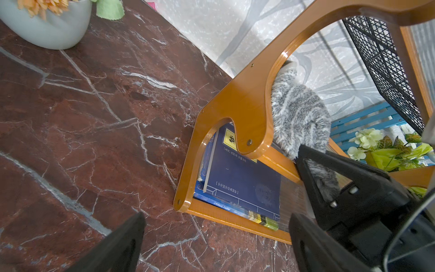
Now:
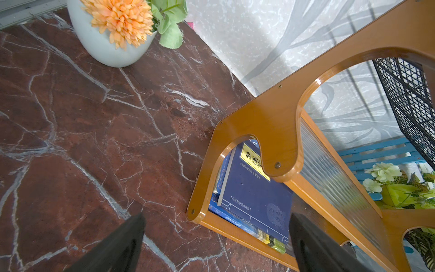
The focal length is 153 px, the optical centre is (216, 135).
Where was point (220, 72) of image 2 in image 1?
[189, 53]
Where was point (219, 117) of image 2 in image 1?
[190, 99]
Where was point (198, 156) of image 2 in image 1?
[166, 139]
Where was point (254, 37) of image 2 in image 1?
[221, 11]
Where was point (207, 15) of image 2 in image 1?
out of view
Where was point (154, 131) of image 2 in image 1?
[109, 116]
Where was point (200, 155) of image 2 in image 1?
[168, 139]
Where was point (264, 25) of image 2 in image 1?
out of view
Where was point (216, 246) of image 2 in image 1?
[190, 230]
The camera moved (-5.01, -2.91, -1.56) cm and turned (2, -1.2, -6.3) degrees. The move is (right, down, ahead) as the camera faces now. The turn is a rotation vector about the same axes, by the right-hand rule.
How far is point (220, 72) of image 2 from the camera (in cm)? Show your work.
Same point in image 1: (189, 53)
Lens distortion: small, but non-square pixels can throw off triangulation
Depth by eye ≈ 41.7 cm
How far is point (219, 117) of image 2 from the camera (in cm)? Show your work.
Same point in image 1: (190, 99)
Lens distortion: small
Without the rotation = (190, 99) rotated by (-2, 1.2, 6.3) degrees = (197, 102)
Shift in x = 197 - 219 = -22 px
Pixels from centre = 197 - 216 = -19 px
Depth = (focal length × move right - pixels from centre × move ahead) / shift = (153 × (-5.01) - (-19) × (-1.56)) / (-22) = (-766.53 - 29.64) / (-22) = -796.17 / (-22) = 36.2 cm
